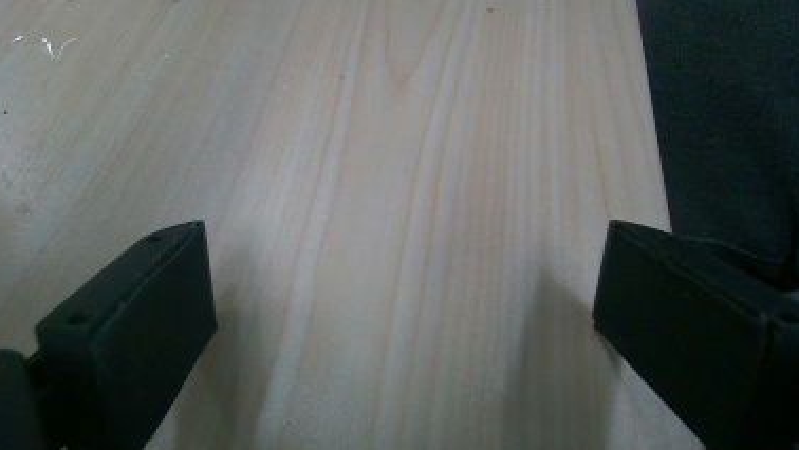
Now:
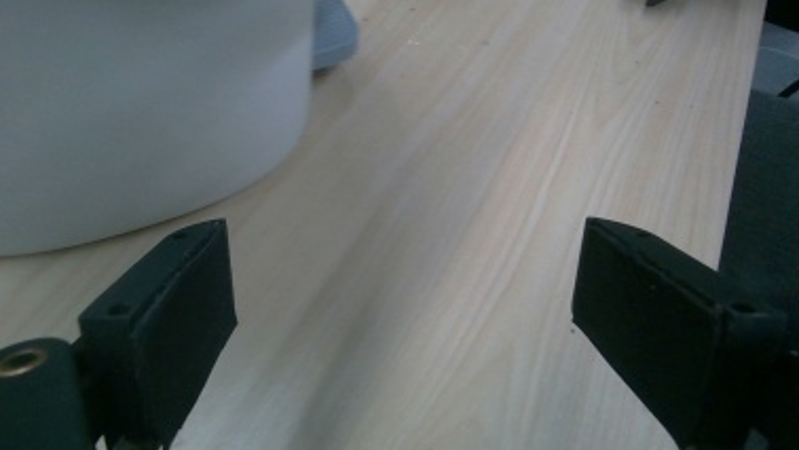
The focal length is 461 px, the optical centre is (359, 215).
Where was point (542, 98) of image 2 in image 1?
[286, 66]
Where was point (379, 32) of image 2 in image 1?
out of view
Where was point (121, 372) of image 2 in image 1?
on the gripper
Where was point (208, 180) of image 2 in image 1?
out of view
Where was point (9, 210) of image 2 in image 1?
out of view
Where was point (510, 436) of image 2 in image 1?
out of view
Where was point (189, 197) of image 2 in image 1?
out of view
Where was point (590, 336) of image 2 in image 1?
on the gripper
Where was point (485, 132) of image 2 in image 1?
[178, 173]
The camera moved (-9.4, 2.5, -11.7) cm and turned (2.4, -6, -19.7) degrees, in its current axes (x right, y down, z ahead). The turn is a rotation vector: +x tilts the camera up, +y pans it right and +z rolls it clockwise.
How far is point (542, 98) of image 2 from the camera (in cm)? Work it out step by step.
Same point in image 1: (286, 66)
Lens distortion: small
Corrected for the turn = (286, 66) rotated by (-2.4, 6, 19.7) degrees = (385, 80)
Shift in x = 385 - 542 = -157 px
Pixels from centre = 385 - 359 = 26 px
Depth = (focal length × move right - pixels from centre × move ahead) / shift = (461 × (-9.4) - 26 × (-11.7)) / (-157) = (-4333.4 - (-304.2)) / (-157) = -4029.2 / (-157) = 25.7 cm
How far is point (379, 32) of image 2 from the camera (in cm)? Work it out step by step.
Same point in image 1: out of view, so can't triangulate
Depth ≈ 27.2 cm
